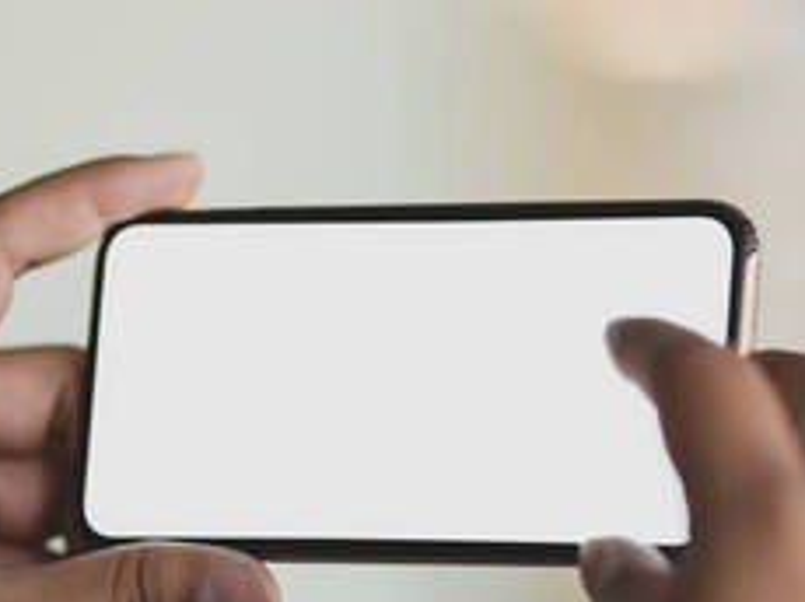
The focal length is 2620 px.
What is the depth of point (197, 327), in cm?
58.7
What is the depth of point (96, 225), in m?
0.600
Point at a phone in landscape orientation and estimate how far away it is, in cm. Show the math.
Position in the image: (393, 376)
Edge pixels: (85, 404), (750, 334)
Size in the image = √((750 - 85)² + (404 - 334)²) = 669 px
Real size ≈ 14.6 cm
Depth = focal length · real size / size in the image = 2620 · 14.6 / 669 = 57.2 cm
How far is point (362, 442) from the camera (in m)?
0.573
